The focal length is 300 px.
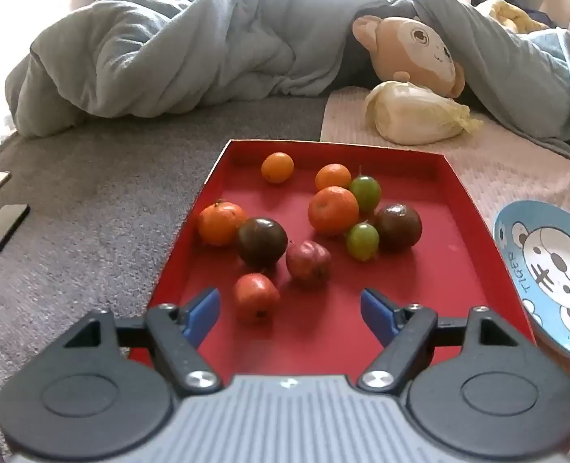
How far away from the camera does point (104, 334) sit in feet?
0.24

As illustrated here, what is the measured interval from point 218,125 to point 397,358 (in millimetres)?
412

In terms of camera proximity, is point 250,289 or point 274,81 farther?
point 274,81

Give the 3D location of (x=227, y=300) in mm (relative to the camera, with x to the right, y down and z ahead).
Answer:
(-40, 48, 203)

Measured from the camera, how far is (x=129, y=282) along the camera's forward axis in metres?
0.21

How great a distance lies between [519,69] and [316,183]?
0.52m

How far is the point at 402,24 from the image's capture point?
38.6 cm

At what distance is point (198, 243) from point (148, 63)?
0.903ft

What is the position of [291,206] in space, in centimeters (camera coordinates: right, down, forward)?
(0.6, -2.2, 27.5)

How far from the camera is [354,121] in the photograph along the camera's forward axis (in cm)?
41.0

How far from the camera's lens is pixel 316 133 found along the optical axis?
0.39 m

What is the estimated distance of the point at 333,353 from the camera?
175 mm

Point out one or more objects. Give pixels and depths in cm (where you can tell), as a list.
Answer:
- bed (83, 221): 26.7 cm
- plush monkey (412, 53): 38.5 cm
- plate (554, 314)
- cabbage (416, 113): 33.7 cm
- tray (464, 278): 21.1 cm
- blanket (164, 59): 33.9 cm

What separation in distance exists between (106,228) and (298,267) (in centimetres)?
19.5

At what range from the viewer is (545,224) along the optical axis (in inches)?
9.67

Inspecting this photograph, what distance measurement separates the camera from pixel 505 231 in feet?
0.79

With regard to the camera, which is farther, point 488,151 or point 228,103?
point 228,103
